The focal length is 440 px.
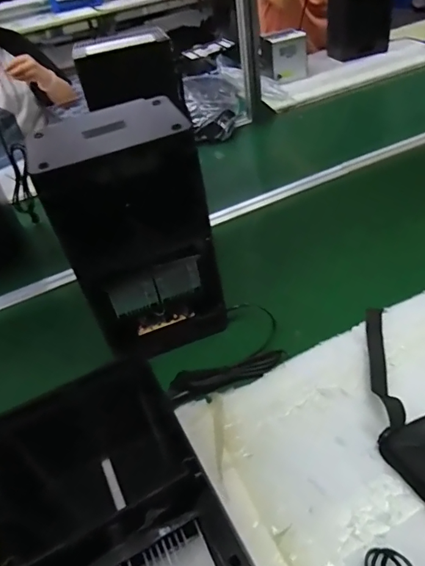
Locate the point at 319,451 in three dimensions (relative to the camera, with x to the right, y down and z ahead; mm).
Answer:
(136, 214, 563)

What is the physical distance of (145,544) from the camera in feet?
1.271

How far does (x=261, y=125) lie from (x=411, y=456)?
46.07 inches

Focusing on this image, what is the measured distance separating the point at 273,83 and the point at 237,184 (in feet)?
1.451

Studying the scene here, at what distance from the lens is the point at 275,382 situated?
63.8 centimetres

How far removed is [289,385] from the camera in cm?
63.2

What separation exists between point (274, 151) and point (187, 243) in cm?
89.9

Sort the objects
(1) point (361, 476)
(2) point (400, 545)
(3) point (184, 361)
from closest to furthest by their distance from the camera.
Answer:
(2) point (400, 545) < (1) point (361, 476) < (3) point (184, 361)

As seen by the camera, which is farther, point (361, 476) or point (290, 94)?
point (290, 94)

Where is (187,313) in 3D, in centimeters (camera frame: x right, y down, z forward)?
(-4.3, 5.4, 77.1)

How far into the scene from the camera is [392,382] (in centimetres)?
61.0

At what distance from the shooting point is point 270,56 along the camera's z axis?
1611 millimetres

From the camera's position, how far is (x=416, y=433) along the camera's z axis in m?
0.529

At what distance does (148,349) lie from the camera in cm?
75.4

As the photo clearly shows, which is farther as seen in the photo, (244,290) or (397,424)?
(244,290)

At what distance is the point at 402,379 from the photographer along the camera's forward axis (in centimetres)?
61.8

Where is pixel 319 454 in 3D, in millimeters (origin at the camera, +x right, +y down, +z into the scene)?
(135, 216, 560)

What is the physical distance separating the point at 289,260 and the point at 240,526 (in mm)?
745

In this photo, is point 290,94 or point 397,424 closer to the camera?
point 397,424

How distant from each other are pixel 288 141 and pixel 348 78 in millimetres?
456

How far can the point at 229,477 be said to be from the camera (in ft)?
1.770

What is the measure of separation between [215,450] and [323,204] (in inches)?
29.19

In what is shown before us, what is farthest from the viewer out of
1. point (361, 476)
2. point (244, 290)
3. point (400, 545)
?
point (244, 290)
